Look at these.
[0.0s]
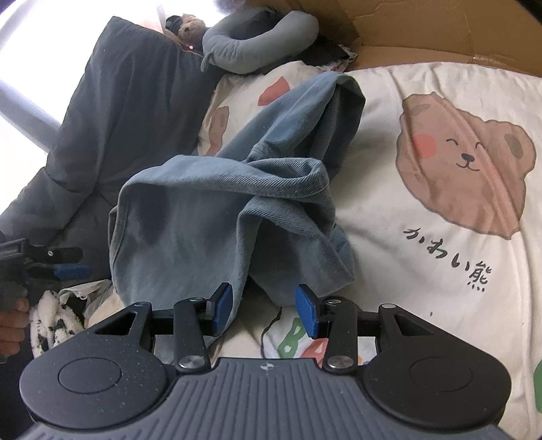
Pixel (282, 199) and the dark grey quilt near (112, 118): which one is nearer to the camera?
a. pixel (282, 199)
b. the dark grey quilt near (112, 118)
a

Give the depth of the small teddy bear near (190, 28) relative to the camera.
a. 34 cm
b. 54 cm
b

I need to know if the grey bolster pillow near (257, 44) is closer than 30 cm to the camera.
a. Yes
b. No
b

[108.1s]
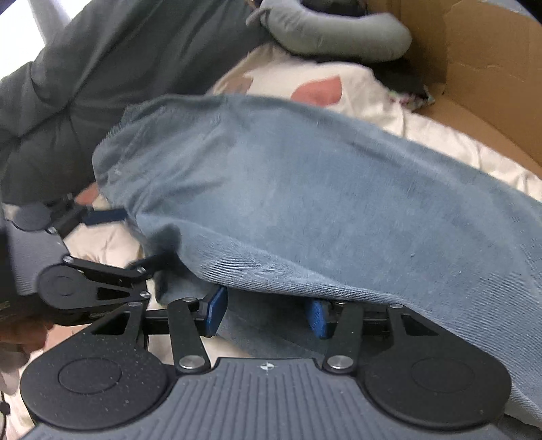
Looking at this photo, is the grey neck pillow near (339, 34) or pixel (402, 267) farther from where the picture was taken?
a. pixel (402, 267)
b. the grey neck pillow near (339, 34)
b

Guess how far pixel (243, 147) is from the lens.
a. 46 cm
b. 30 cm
b

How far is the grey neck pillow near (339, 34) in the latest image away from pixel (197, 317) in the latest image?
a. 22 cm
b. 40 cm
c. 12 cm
b

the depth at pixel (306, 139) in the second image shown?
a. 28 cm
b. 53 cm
a

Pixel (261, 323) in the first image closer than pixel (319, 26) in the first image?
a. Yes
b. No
a

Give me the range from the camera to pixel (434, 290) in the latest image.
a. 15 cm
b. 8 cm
a

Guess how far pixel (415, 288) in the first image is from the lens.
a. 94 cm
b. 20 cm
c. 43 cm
b

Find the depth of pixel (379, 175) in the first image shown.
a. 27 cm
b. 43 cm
a

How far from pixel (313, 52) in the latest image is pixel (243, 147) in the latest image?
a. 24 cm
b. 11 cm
a

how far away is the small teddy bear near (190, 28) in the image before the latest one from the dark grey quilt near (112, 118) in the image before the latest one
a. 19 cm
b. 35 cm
b

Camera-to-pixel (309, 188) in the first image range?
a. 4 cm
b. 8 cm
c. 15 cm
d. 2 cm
c

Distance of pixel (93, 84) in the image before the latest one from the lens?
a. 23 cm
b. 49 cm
b

